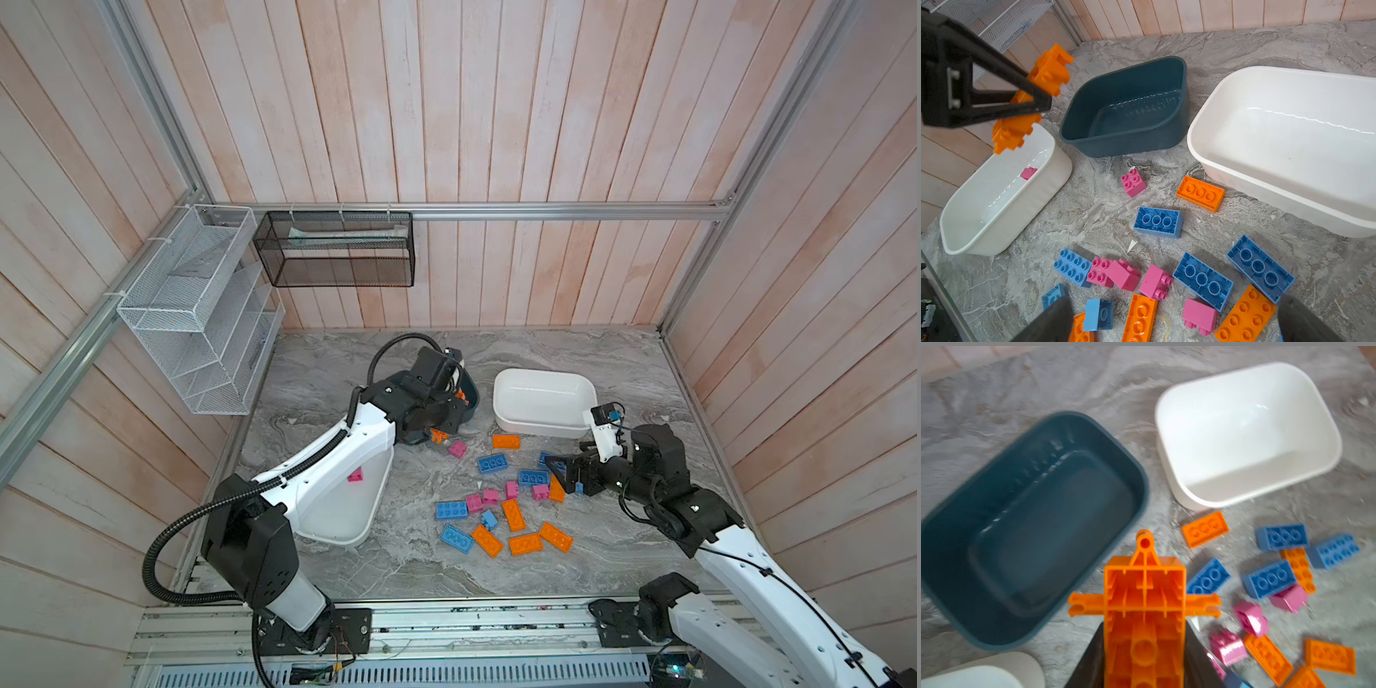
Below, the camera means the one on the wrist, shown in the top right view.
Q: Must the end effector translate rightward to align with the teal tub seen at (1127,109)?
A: No
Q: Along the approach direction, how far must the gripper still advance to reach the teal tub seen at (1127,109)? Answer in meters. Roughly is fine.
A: About 0.42 m, forward only.
